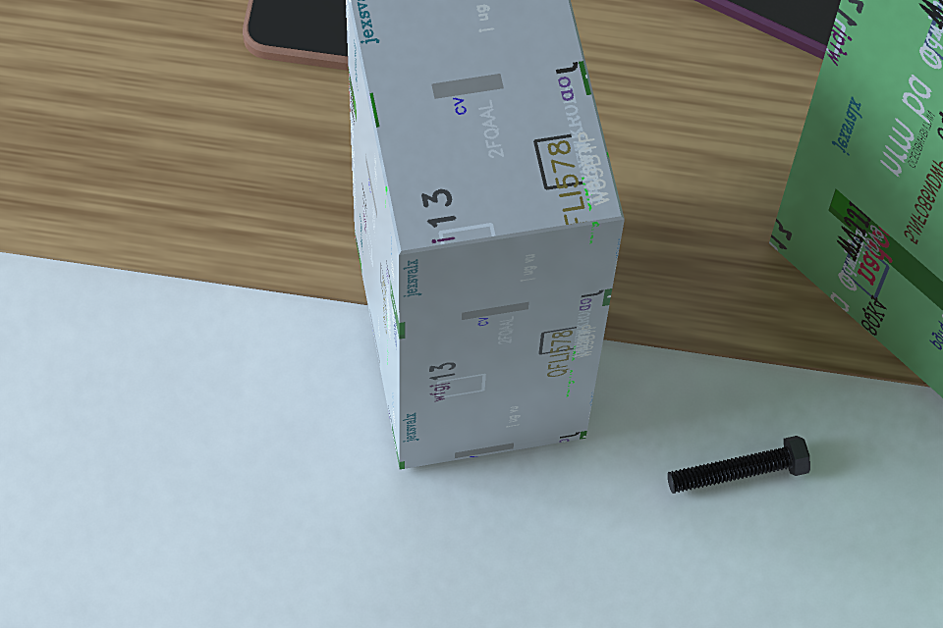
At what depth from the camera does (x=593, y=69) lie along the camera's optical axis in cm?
91.1

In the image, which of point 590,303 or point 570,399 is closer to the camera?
point 590,303

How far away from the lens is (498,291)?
726mm

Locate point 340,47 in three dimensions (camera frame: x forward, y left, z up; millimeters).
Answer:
(902, 49, 99)

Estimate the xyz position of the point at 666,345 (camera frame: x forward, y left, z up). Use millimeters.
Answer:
(862, -69, -11)

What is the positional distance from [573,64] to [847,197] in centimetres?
13.8

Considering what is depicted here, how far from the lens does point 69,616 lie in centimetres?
81.6

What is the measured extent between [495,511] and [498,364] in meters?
0.081

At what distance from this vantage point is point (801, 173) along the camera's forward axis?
2.712ft

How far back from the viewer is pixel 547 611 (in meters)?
0.821

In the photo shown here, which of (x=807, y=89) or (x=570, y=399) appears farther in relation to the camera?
(x=807, y=89)

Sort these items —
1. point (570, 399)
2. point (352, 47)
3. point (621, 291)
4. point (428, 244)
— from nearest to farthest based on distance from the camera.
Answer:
point (428, 244), point (352, 47), point (570, 399), point (621, 291)

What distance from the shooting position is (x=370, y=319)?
33.95 inches

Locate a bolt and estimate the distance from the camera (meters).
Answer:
(745, 466), 0.835 meters

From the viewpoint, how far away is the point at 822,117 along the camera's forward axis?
790 millimetres

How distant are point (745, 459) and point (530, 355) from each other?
10.6 centimetres

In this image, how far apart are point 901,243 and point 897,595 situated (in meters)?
0.120

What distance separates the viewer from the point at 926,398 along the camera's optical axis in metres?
0.859
